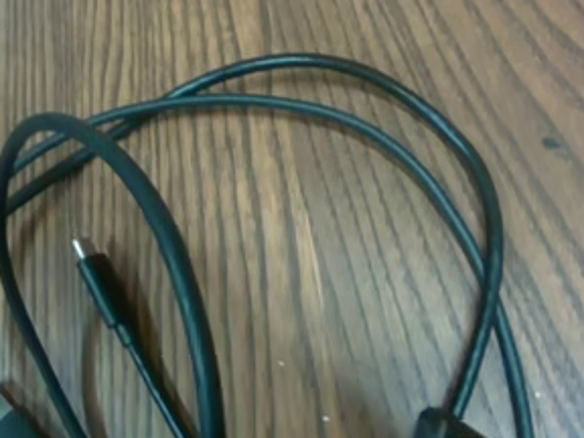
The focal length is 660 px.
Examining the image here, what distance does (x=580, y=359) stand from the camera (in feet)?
0.660

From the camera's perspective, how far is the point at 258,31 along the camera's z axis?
0.235m

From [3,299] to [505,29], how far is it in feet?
0.627

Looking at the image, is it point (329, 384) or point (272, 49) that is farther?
point (272, 49)

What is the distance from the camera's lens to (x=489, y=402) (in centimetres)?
19.6

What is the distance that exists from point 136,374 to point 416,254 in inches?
3.64

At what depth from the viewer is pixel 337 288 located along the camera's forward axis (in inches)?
8.10

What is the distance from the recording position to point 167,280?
20.5 centimetres

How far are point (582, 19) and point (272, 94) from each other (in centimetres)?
10.7

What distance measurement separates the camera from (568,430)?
0.639ft

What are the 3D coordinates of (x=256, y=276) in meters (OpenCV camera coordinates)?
(-0.012, 0.018, 0.206)

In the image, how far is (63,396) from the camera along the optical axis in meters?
0.192

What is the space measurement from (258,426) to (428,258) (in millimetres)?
72

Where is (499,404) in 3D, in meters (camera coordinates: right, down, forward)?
(0.057, 0.052, 0.196)

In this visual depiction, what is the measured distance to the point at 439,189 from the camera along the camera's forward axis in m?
0.213

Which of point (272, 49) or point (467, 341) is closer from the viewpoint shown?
point (467, 341)

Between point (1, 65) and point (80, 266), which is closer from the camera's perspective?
point (80, 266)

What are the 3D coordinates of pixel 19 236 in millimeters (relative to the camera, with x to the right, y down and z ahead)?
(-91, 6, 209)

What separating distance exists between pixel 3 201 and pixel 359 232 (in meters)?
0.115

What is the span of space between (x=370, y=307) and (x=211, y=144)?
0.073 metres

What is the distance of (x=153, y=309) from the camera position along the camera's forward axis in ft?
0.664
